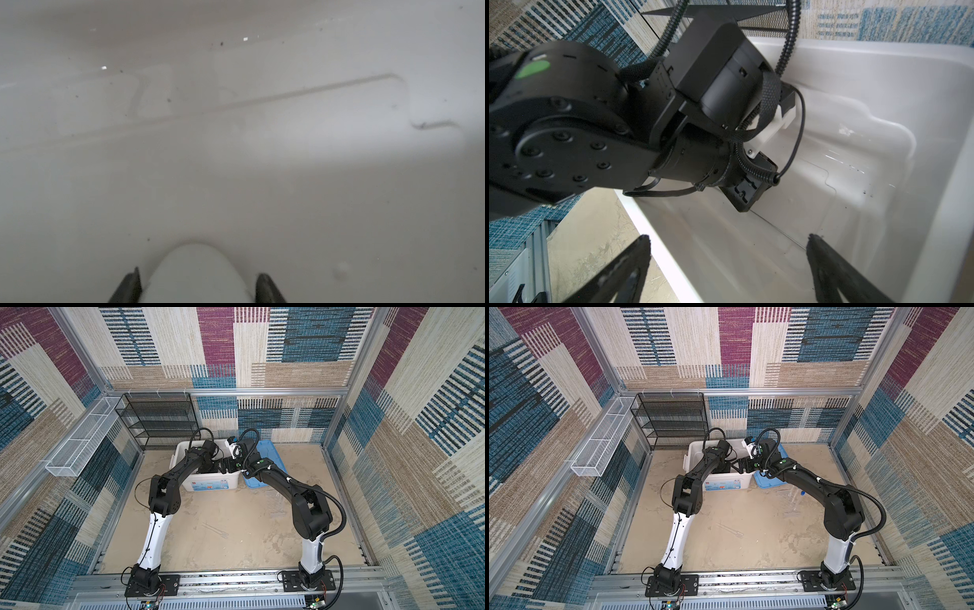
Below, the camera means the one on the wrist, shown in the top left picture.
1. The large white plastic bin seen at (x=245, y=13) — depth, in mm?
85
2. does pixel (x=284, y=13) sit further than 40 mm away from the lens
Yes
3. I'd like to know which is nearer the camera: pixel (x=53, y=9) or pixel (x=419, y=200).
pixel (x=53, y=9)
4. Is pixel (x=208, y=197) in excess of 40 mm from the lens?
Yes
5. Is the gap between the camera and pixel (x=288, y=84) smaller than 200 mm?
Yes
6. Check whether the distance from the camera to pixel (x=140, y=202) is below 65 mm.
No
